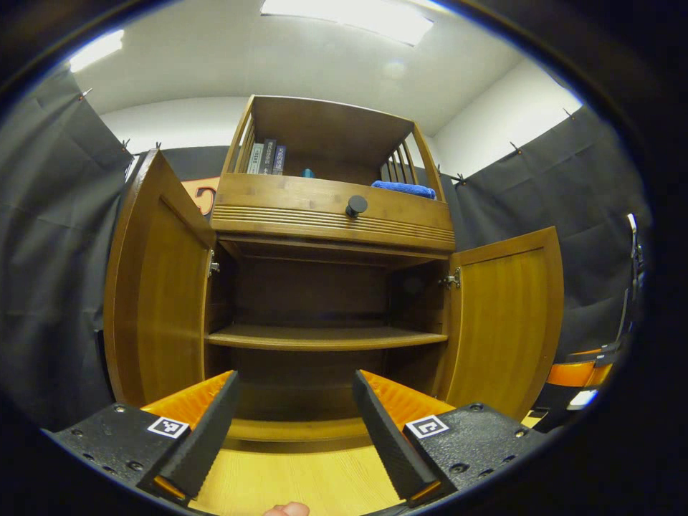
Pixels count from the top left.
* **which nearer point (317, 428) or point (413, 310):** Point (317, 428)
* **the brown wooden double-door shoe cabinet @ (336, 216) depth value:** 17.6 inches
* **distance camera to point (358, 183):** 36.3 inches
* **point (276, 160) depth (from camera):** 25.1 inches
* **point (103, 244) depth (from camera):** 21.3 inches
* **extra camera distance point (429, 108) compared to point (433, 380):** 51.4 inches
